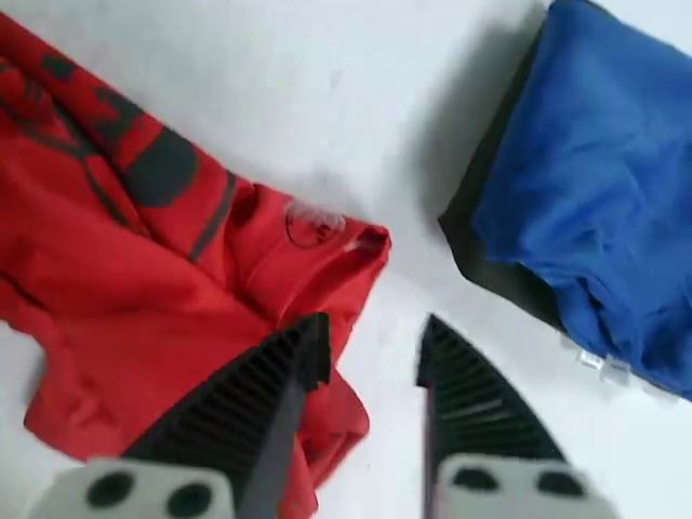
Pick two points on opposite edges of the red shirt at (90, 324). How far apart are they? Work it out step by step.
True size ≈ 13.3 cm
Opposite edges: (31, 430), (193, 144)
Size in the image = √((193 − 31)² + (430 − 144)²) = 329 px
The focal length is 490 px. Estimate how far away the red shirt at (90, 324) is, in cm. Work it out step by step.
Depth = focal length × true size / size in the image = 490 × 13.3 / 329 = 19.8 cm
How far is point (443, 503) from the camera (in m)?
0.070
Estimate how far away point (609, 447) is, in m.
0.280
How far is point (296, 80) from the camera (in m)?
0.222
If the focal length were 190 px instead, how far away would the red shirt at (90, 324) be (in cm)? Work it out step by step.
Depth = focal length × true size / size in the image = 190 × 13.3 / 329 = 7.7 cm
